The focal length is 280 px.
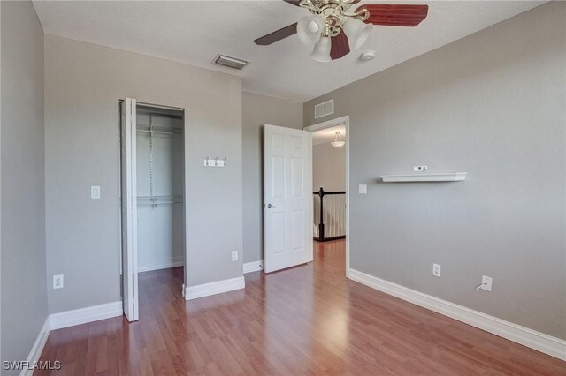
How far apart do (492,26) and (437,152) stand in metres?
1.11

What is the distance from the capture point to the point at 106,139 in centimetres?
263

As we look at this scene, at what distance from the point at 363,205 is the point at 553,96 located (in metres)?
1.97

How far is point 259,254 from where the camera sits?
161 inches

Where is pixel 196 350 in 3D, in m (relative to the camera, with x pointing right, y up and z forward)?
(-0.65, -1.23, 2.09)

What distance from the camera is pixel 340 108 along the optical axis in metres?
3.82

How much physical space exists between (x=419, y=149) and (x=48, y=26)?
3540 millimetres

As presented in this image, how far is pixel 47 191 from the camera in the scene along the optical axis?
2.38m

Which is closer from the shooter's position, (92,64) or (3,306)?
(3,306)

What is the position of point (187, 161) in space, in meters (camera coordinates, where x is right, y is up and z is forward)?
(-1.05, 0.30, 3.04)

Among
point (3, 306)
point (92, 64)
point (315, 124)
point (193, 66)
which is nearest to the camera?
point (3, 306)

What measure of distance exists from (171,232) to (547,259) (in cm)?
427

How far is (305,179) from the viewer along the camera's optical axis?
14.2 ft

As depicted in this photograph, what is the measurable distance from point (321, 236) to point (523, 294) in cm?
395

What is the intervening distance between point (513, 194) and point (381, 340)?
1.57 meters

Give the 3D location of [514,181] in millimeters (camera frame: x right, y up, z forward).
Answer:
(1844, 53, 2213)

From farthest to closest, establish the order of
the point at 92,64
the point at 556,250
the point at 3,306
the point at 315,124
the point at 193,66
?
1. the point at 315,124
2. the point at 193,66
3. the point at 92,64
4. the point at 556,250
5. the point at 3,306

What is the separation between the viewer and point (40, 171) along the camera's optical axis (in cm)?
224

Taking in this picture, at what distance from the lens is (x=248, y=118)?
402 centimetres

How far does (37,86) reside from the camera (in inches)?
85.7

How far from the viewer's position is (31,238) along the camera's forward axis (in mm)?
1952

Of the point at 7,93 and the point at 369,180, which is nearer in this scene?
the point at 7,93

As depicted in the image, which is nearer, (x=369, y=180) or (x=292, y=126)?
(x=369, y=180)
